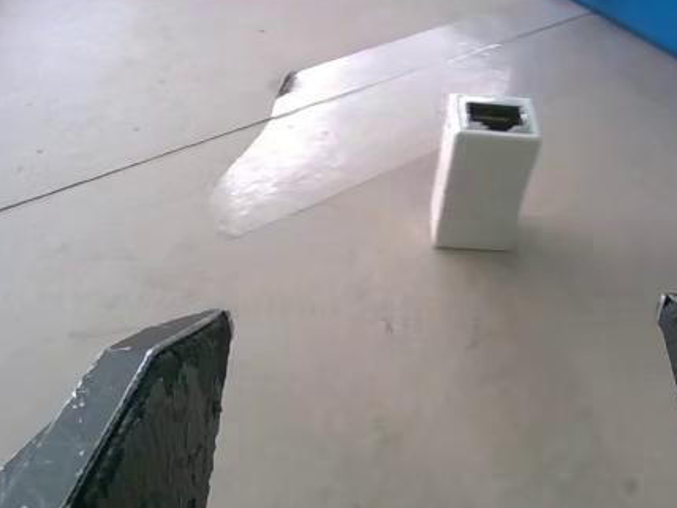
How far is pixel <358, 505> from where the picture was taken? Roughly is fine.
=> 0.11 m.
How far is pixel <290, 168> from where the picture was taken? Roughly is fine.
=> 0.19 m.
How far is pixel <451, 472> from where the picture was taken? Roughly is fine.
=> 0.12 m.
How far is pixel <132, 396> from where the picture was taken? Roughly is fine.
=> 0.07 m.
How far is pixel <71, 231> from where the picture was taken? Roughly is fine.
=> 0.17 m.
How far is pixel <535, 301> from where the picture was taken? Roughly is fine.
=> 0.15 m.
